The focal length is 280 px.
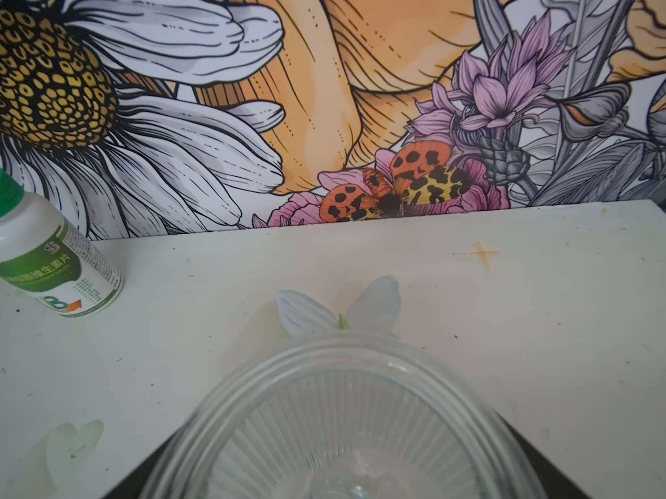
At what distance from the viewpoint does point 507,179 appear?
0.929ft

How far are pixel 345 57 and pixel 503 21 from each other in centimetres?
10.7

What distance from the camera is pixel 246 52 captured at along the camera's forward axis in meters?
0.193

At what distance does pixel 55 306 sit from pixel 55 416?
77mm

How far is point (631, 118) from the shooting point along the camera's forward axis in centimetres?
24.3

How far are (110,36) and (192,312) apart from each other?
180 mm

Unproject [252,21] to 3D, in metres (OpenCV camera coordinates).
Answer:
(-0.050, -0.132, 0.181)

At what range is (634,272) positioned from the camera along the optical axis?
232mm

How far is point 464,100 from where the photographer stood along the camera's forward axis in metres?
0.224

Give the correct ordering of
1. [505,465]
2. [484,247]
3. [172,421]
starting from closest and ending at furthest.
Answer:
[505,465], [172,421], [484,247]

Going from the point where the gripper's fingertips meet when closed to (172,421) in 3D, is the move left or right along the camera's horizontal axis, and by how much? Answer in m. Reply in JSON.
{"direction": "left", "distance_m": 0.108}

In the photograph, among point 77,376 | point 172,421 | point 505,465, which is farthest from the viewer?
point 77,376

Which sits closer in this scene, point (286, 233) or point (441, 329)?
point (441, 329)

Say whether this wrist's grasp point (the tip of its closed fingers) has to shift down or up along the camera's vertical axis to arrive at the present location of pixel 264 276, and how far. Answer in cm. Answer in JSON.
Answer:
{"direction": "up", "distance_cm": 3.1}

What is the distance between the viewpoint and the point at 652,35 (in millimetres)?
198

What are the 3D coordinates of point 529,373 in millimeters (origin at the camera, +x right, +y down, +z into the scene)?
(138, 81, 187)

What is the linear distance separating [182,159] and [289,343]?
0.172m

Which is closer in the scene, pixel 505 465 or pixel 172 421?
pixel 505 465

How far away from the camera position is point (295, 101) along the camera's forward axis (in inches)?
8.54

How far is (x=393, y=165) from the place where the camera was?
264mm

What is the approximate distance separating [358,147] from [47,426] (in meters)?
0.290

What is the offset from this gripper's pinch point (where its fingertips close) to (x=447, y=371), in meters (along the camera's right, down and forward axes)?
(0.075, 0.025, 0.095)

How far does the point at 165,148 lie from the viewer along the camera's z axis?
23.9 centimetres

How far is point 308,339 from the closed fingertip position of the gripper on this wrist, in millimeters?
115

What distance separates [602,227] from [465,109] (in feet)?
0.598

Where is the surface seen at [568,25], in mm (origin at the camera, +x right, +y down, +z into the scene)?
(161, -142, 191)
